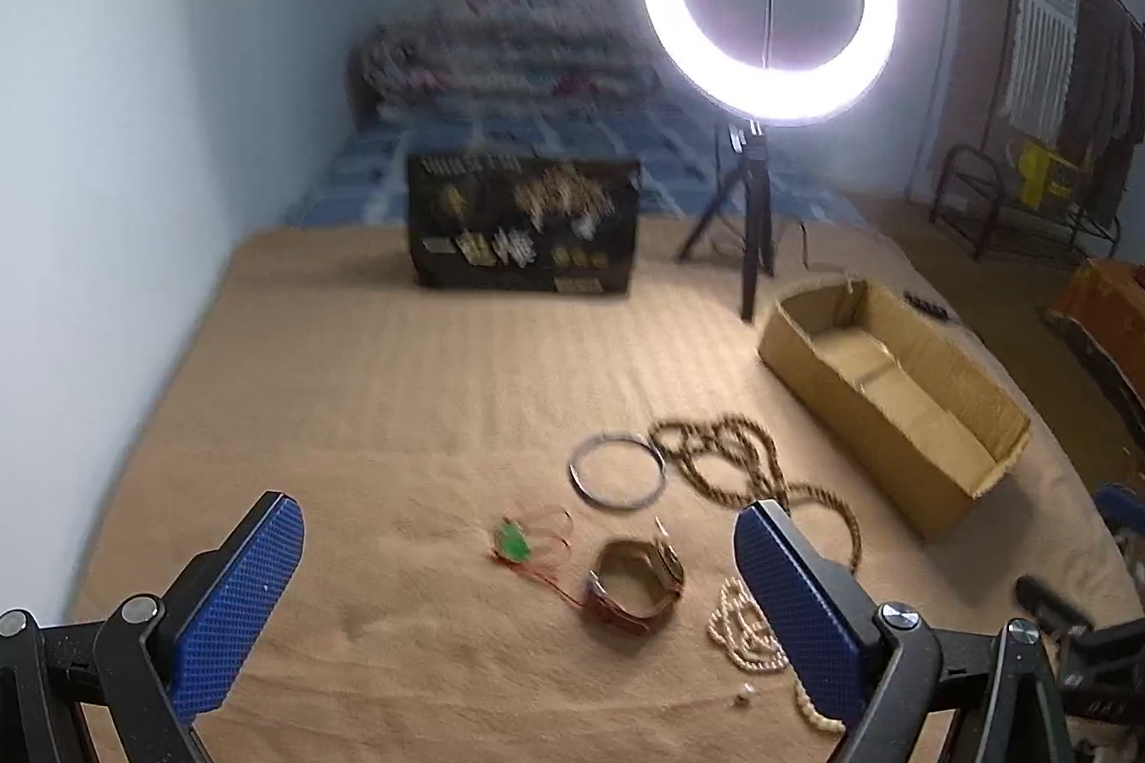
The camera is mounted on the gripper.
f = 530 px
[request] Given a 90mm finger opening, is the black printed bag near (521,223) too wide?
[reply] yes
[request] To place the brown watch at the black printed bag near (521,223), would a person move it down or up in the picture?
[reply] up
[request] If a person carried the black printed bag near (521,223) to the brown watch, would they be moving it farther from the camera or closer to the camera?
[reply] closer
